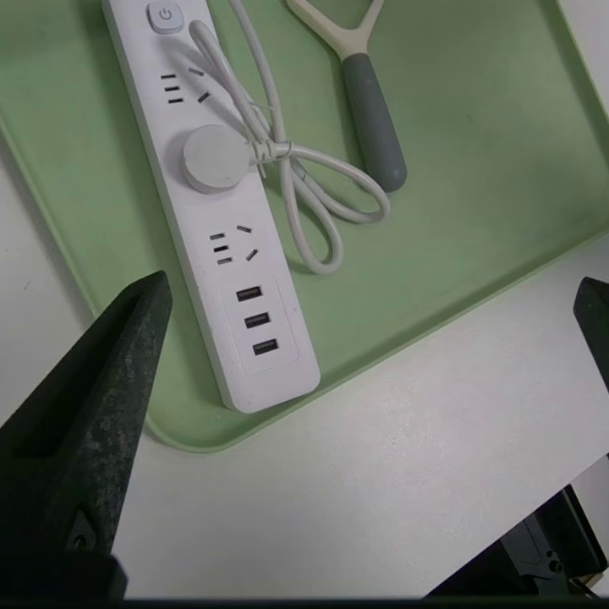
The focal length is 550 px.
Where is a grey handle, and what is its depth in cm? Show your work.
Location: (381, 146)
Edge pixels: (353, 55), (392, 191)
Size in pixels = √((392 − 353)² + (191 − 55)²) = 141 px
Physical size ≈ 8.6 cm
Depth = focal length × physical size ÷ size in pixels = 550 × 8.6 ÷ 141 = 33.5 cm
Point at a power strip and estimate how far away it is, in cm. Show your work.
Location: (222, 227)
Edge pixels: (165, 210), (260, 181)
Size in pixels = √((260 − 165)² + (210 − 181)²) = 99 px
Physical size ≈ 5.0 cm
Depth = focal length × physical size ÷ size in pixels = 550 × 5.0 ÷ 99 = 27.8 cm
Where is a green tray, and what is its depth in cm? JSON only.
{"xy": [519, 187], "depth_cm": 38.0}
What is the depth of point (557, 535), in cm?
48.5
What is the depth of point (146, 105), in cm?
26.7
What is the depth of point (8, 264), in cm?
26.7
